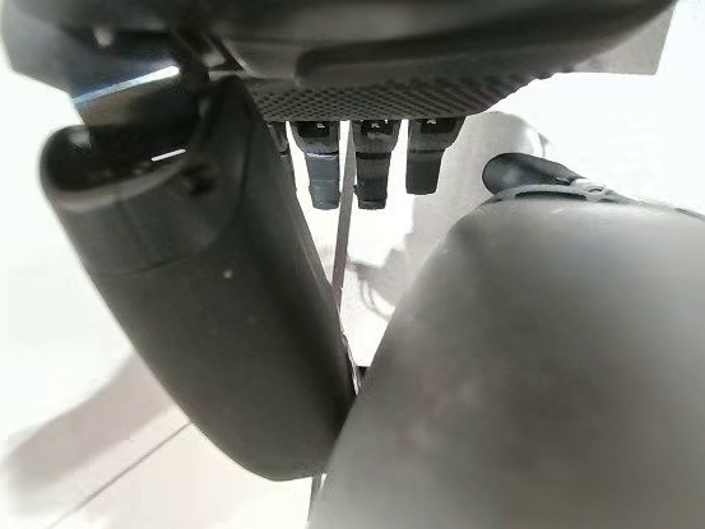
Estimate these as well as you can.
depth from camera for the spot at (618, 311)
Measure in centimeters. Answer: 9.0 cm, roughly.
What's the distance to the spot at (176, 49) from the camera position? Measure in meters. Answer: I'd estimate 0.052 m.
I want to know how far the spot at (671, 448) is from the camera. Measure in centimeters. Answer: The camera is 6.7 cm from the spot at (671, 448).
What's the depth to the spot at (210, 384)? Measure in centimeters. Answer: Roughly 6.7 cm.
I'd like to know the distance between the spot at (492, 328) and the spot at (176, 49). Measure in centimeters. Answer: That's roughly 7.8 cm.
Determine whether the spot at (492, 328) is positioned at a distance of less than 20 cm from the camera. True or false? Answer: true
